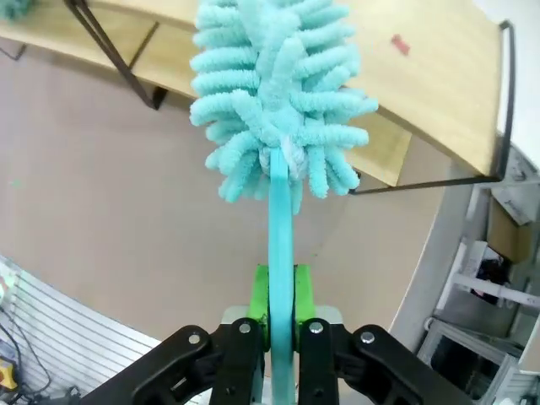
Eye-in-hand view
Input: Which lies at the greater depth: pixel column 521, row 125 or pixel column 132, row 315?
Output: pixel column 521, row 125
Input: Give me the depth of pixel column 145, row 98. Give it in inches. Just the number.
Output: 17.6
Input: closer to camera: pixel column 434, row 260 or pixel column 134, row 306?
Output: pixel column 134, row 306
Input: what is distance of pixel column 129, row 159 to the camera
Give it in inches. Just the number.
Output: 19.9
Input: What's the spatial distance between pixel column 521, row 125 and pixel column 145, row 98, in inches? Just the number.
Output: 36.0
Input: What's the depth to pixel column 220, row 264, in inches? Just the number.
Output: 20.8
Input: What is the direct line distance between pixel column 129, row 159 and pixel column 134, row 306, in inches? Just the number.
Output: 10.6
